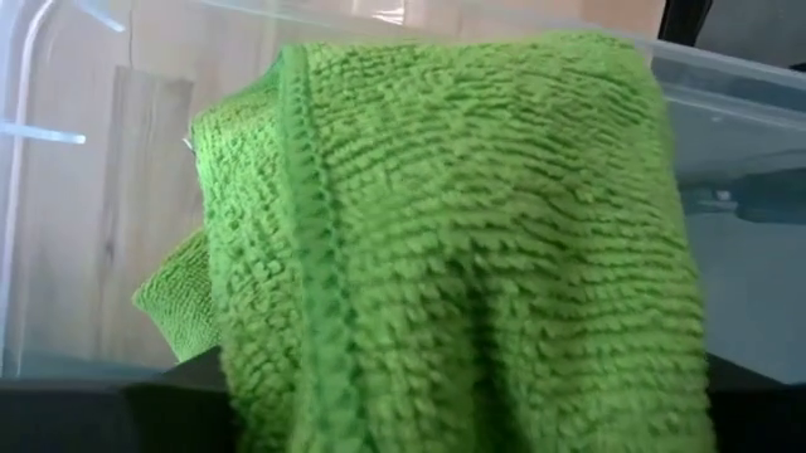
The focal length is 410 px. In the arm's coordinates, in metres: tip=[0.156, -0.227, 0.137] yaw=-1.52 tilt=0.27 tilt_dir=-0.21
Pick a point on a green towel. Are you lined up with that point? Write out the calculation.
Green towel: at (479, 227)
Spot straight below the gripper: (443, 301)
Error right in the image ≈ -0.003 m
Error up in the image ≈ 0.024 m
Image right, in the arm's axes = (cos(yaw), sin(yaw)) = (cos(-1.52), sin(-1.52)) = (0.051, -0.999)
Image up, in the arm's axes = (-sin(yaw), cos(yaw)) = (0.999, 0.051)
Move = error right × image right + error up × image up = -0.003 × (0.051, -0.999) + 0.024 × (0.999, 0.051) = (0.024, 0.004) m
Goal = tip + move = (0.156, -0.227) + (0.024, 0.004) = (0.180, -0.223) m
Length of the move = √(0.024² + 0.004²) = 0.024 m
Lined up (within 0.02 m)? 0.024 ≥ 0.02, so no
